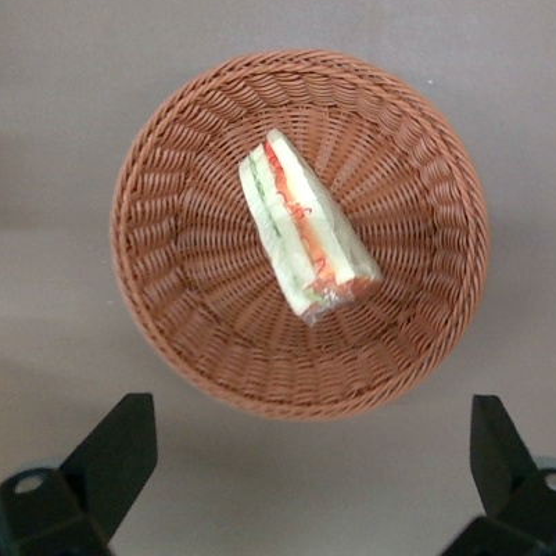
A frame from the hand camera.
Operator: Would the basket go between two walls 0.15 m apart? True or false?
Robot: False.
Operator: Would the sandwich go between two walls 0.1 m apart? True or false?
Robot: True.
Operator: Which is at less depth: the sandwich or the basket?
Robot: The sandwich.
